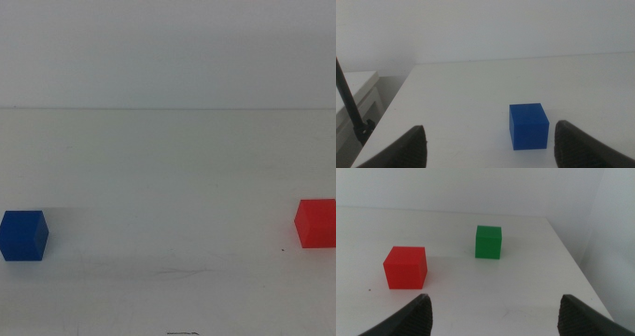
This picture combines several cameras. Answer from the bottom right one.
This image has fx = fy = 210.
Which of these is nearer to the robot's fingertips: the red cube at x=405, y=267 or the green cube at x=488, y=241? Tell me briefly.

closer: the red cube

